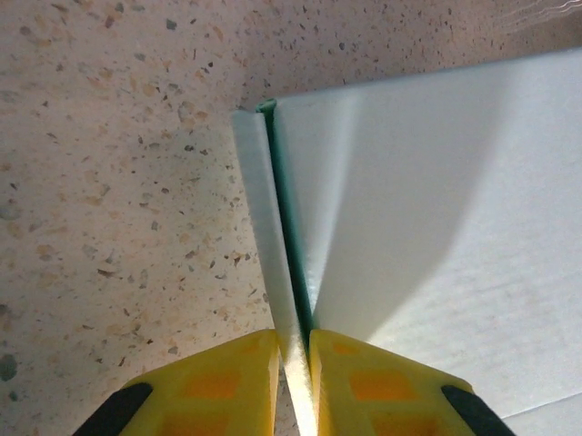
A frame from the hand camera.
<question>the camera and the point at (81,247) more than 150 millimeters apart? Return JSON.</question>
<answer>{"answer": false}</answer>
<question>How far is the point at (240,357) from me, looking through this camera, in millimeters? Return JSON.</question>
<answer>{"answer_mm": 74}</answer>
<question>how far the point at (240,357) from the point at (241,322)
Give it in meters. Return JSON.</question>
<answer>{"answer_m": 0.044}</answer>
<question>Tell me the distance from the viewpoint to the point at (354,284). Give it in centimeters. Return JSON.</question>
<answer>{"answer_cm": 9.3}</answer>
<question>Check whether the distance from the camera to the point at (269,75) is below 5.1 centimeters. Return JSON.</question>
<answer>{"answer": false}</answer>
